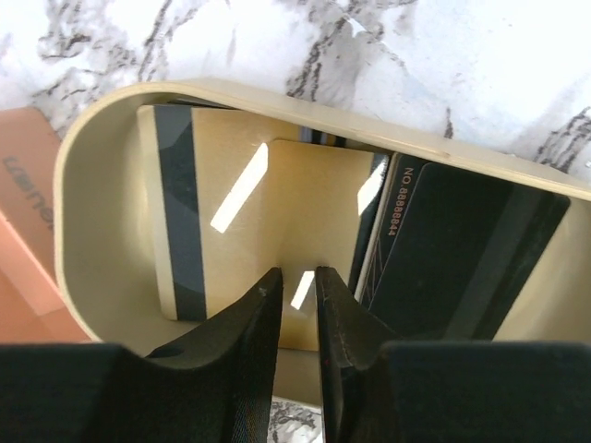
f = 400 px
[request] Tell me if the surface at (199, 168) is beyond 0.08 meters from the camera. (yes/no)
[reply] yes
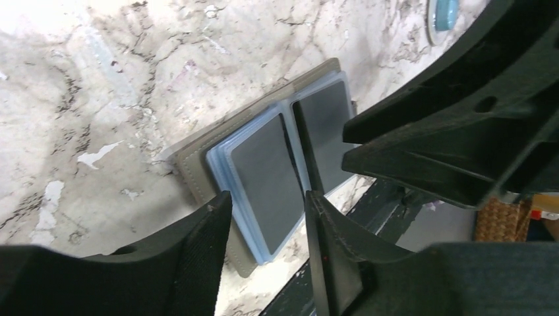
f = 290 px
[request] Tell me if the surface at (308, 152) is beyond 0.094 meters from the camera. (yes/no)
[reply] yes
